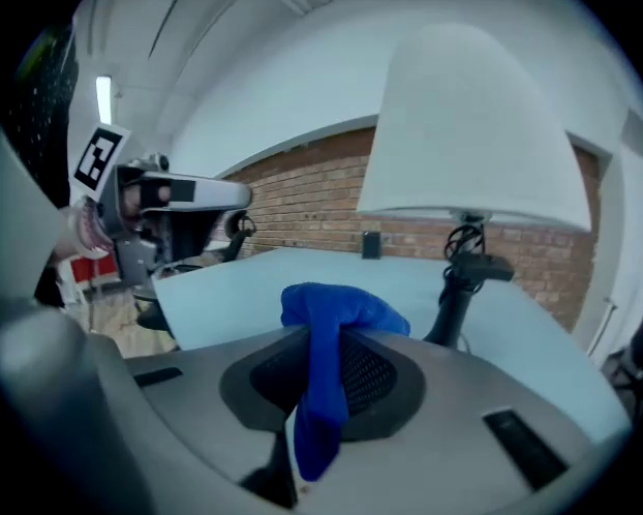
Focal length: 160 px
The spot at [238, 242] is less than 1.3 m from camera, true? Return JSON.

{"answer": true}

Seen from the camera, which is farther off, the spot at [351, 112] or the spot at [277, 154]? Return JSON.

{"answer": "spot at [277, 154]"}

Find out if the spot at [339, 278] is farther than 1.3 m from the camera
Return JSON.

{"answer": false}

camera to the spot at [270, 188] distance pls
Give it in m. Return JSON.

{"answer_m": 1.113}

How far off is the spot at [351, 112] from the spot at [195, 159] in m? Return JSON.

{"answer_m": 2.096}

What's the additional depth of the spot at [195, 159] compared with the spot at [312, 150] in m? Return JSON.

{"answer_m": 0.639}

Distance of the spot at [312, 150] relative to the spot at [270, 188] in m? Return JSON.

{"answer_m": 0.442}

